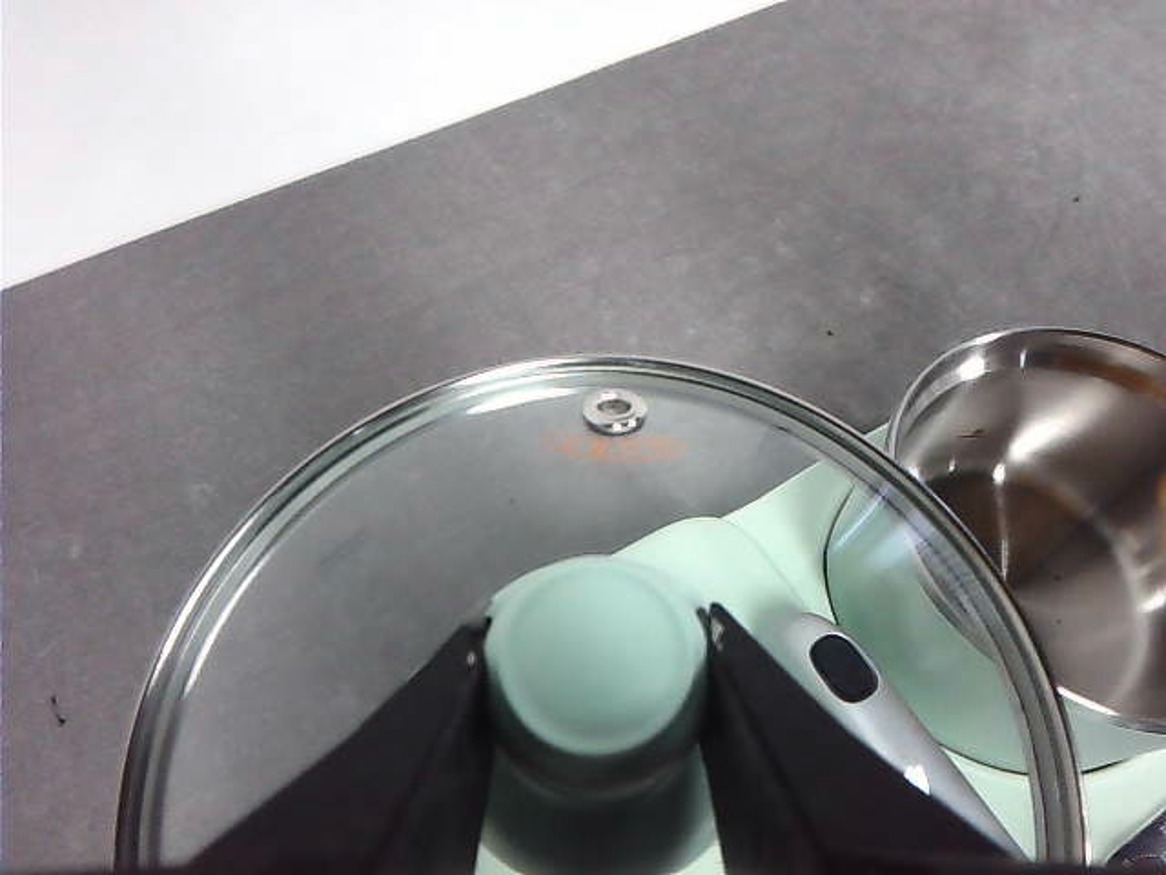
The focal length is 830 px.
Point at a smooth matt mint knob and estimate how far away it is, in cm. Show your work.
Pixel: (596, 638)
Edges: (594, 556), (594, 792)
Apparent size = 792 - 556 = 236 px
Actual size ≈ 2.9 cm
Depth = focal length · actual size / apparent size = 830 · 2.9 / 236 = 10.2 cm
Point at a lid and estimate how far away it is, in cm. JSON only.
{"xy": [367, 556], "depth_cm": 15.8}
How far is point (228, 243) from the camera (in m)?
0.54
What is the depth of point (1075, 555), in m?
0.37
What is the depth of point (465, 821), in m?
0.10
